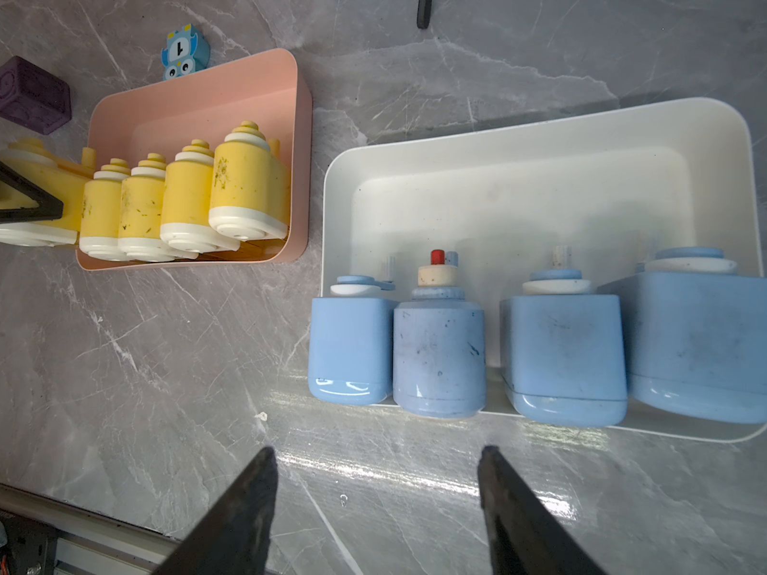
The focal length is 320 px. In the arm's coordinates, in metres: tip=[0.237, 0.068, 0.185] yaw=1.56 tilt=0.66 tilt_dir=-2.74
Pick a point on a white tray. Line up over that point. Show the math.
White tray: at (585, 180)
Spot straight below the gripper: (427, 403)
Offset right in the picture ≈ 0.106 m
Offset up in the picture ≈ 0.141 m
Picture right, in the arm's axes = (cos(yaw), sin(yaw)) = (cos(1.56), sin(1.56)) = (0.011, 1.000)
Picture up, in the arm's axes = (-sin(yaw), cos(yaw)) = (-1.000, 0.011)
Move = offset right × picture right + offset up × picture up = 0.106 × (0.011, 1.000) + 0.141 × (-1.000, 0.011) = (-0.140, 0.108) m
Goal = tip + move = (0.237, 0.068) + (-0.140, 0.108) = (0.097, 0.176) m
Length of the move = √((-0.140)² + 0.108²) = 0.177 m
Lined up to begin with (within 0.02 m)? 0.177 ≥ 0.02, so no
